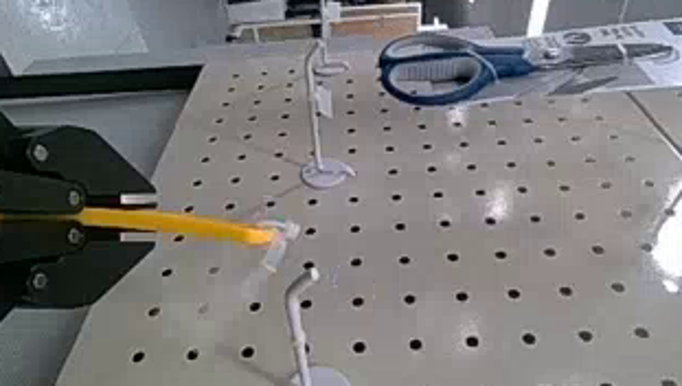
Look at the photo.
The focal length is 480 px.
Q: Taking depth into account, what's the distance between the point at <380, 235> and the point at <595, 376>, in inches? A rough figure will do. Number only.
A: 5
Q: Of the point at <167, 198> and the point at <595, 376>, which lies nearer to the camera?
A: point at <595, 376>
Q: Need the camera-distance difference: the point at <516, 115> minus the point at <444, 229>. In inches, please. A rough figure will do. Number only.
A: 4
Q: Which of the point at <255, 25> and the point at <555, 47> is at the front, depth-wise?
A: point at <555, 47>
Q: What distance separates the point at <255, 25> from the point at <444, 229>, in inches? A rough figure will do. Number only.
A: 175
Q: Camera-to-point at <380, 235> range, in inches? A rough figure will do. Number only.
A: 12
Q: Estimate the real-world distance between the point at <167, 198> and the point at <516, 115>. In inches, please. A rough figure will do. Number only.
A: 11
